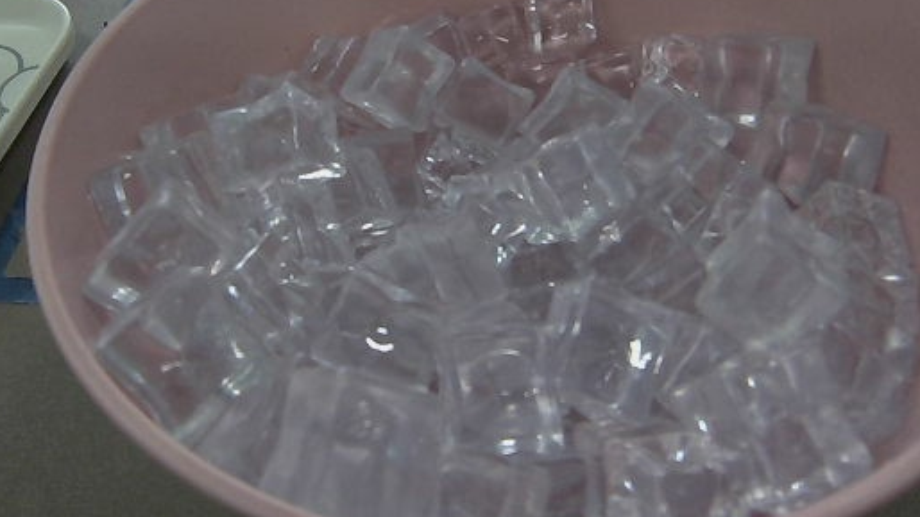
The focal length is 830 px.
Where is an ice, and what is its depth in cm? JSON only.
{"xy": [398, 76], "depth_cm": 23.8}
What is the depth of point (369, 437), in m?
0.157
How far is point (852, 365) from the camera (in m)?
0.165
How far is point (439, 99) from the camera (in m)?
0.239
